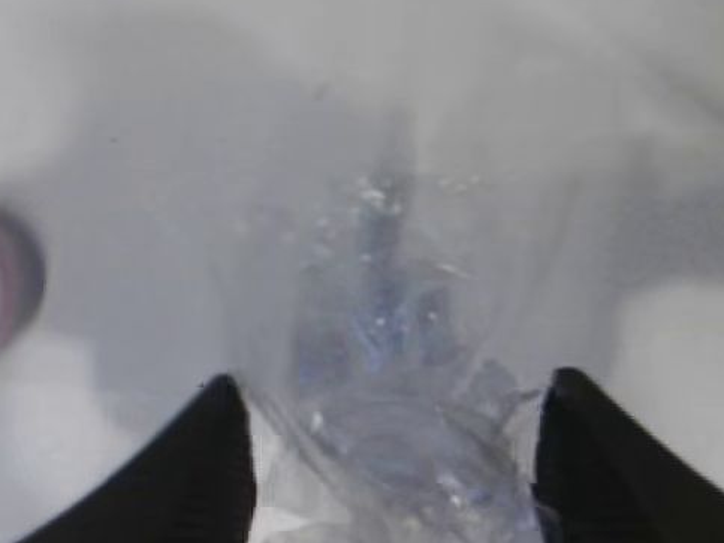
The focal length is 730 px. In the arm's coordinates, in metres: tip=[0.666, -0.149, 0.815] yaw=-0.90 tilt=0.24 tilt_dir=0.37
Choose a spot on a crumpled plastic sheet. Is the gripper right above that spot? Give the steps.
Crumpled plastic sheet: pixel (395, 462)
Where the gripper would land: (384, 362)
Gap right in the image ≈ 0.000 m
Gap up in the image ≈ -0.016 m
Image right, in the arm's axes = (cos(yaw), sin(yaw)) = (cos(-0.90), sin(-0.90)) = (0.622, -0.783)
Image up, in the arm's axes = (-sin(yaw), cos(yaw)) = (0.783, 0.622)
Move = gap right × image right + gap up × image up = 0.000 × (0.622, -0.783) + (-0.016) × (0.783, 0.622) = (-0.013, -0.010) m
New position = tip + move = (0.666, -0.149) + (-0.013, -0.010) = (0.653, -0.159) m
Distance to move = √((-0.013)² + (-0.010)²) = 0.016 m
Lined up (within 0.02 m)? 0.016 < 0.02, so yes
